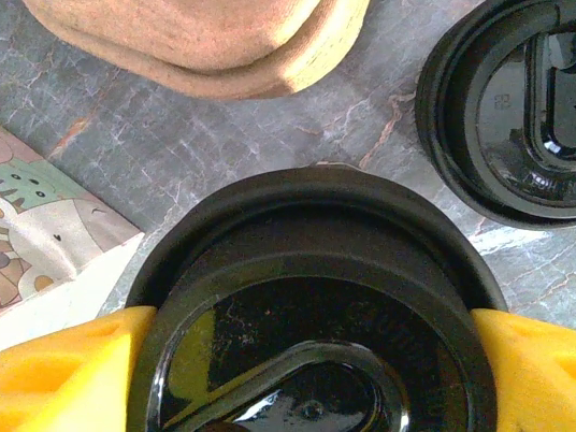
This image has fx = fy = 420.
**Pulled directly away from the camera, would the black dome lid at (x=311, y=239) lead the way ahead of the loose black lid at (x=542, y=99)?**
no

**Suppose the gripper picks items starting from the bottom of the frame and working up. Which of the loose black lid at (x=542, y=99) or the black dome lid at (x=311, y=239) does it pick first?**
the black dome lid

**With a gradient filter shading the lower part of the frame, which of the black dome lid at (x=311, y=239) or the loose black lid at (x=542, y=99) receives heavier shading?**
the black dome lid

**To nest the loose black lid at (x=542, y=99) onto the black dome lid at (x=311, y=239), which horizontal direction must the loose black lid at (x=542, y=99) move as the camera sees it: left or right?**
left

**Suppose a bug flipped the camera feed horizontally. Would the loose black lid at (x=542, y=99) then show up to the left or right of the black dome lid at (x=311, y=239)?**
left

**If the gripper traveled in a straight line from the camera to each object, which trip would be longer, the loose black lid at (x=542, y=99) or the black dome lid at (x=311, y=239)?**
the loose black lid

